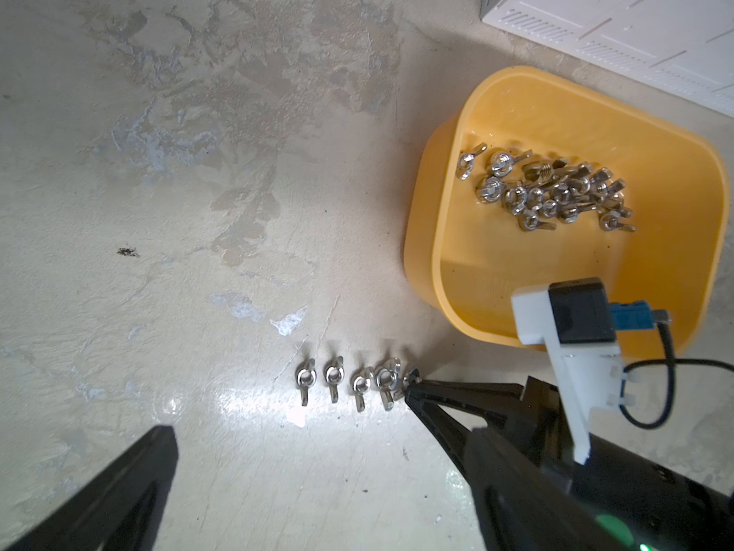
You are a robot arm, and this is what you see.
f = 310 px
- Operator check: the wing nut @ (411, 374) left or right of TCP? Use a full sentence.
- For alignment with the wing nut @ (411, 374), the direction of travel is right.
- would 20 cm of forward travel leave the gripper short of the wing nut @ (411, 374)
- no
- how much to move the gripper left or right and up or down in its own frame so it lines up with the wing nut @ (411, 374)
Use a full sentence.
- Aligning the claw with the wing nut @ (411, 374) in the gripper frame takes 7.3 cm to the right and 10.6 cm down.
